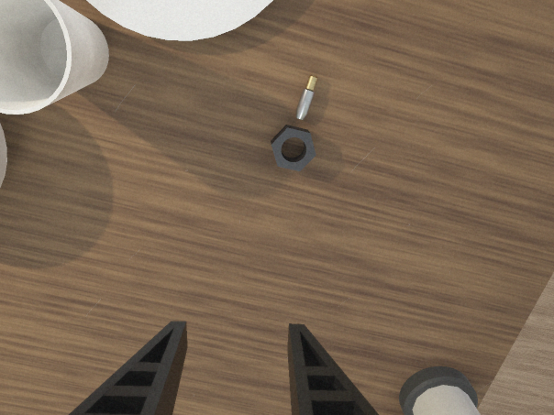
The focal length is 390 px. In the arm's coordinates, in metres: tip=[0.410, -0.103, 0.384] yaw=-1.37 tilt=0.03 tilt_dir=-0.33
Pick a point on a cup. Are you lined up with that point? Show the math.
Cup: pixel (27, 46)
Going straight down, the gripper lands at: (251, 144)
Error right in the image ≈ -0.197 m
Error up in the image ≈ 0.088 m
Image right, in the arm's axes = (cos(yaw), sin(yaw)) = (cos(-1.37), sin(-1.37)) = (0.199, -0.980)
Image up, in the arm's axes = (-sin(yaw), cos(yaw)) = (0.980, 0.199)
Move = error right × image right + error up × image up = -0.197 × (0.199, -0.980) + 0.088 × (0.980, 0.199) = (0.047, 0.211) m
Target = tip + move = (0.410, -0.103) + (0.047, 0.211) = (0.457, 0.108) m
Length of the move = √(0.047² + 0.211²) = 0.216 m
Lined up (within 0.02 m)? 0.216 ≥ 0.02, so no
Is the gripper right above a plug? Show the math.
Plug: pixel (306, 98)
Going straight down, the gripper lands at: (251, 144)
Error right in the image ≈ 0.050 m
Error up in the image ≈ 0.047 m
Image right, in the arm's axes = (cos(yaw), sin(yaw)) = (cos(-1.37), sin(-1.37)) = (0.199, -0.980)
Image up, in the arm's axes = (-sin(yaw), cos(yaw)) = (0.980, 0.199)
Move = error right × image right + error up × image up = 0.050 × (0.199, -0.980) + 0.047 × (0.980, 0.199) = (0.056, -0.040) m
Target = tip + move = (0.410, -0.103) + (0.056, -0.040) = (0.466, -0.143) m
Length of the move = √(0.056² + (-0.040)²) = 0.069 m
Lined up (within 0.02 m)? 0.069 ≥ 0.02, so no
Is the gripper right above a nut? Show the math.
Nut: pixel (298, 159)
Going straight down, the gripper lands at: (251, 144)
Error right in the image ≈ 0.046 m
Error up in the image ≈ -0.011 m
Image right, in the arm's axes = (cos(yaw), sin(yaw)) = (cos(-1.37), sin(-1.37)) = (0.199, -0.980)
Image up, in the arm's axes = (-sin(yaw), cos(yaw)) = (0.980, 0.199)
Move = error right × image right + error up × image up = 0.046 × (0.199, -0.980) + (-0.011) × (0.980, 0.199) = (-0.002, -0.047) m
Target = tip + move = (0.410, -0.103) + (-0.002, -0.047) = (0.408, -0.150) m
Length of the move = √((-0.002)² + (-0.047)²) = 0.047 m
Lined up (within 0.02 m)? 0.047 ≥ 0.02, so no
